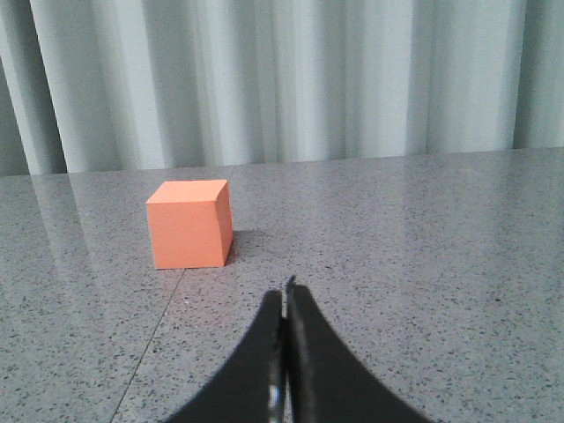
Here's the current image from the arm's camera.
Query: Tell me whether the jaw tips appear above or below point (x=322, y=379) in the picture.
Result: above
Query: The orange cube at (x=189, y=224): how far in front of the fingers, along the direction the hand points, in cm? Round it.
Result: 24
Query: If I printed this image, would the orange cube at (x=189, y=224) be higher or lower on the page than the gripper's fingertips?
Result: higher
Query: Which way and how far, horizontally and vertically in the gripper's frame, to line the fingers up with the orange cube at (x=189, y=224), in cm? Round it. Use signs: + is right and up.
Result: (-8, -8)
